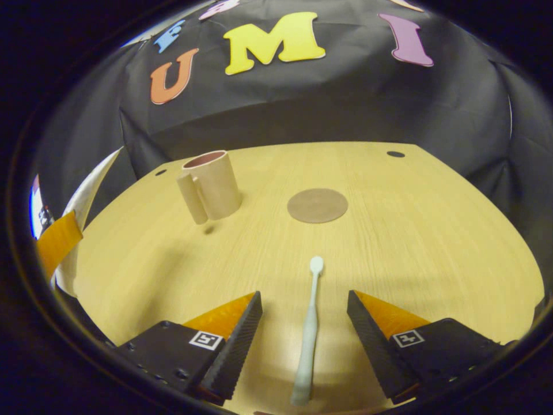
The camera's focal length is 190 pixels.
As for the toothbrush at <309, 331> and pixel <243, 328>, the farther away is the toothbrush at <309, 331>.
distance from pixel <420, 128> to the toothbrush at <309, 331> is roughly 68.4 cm
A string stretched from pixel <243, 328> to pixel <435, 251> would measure 22.1 cm.
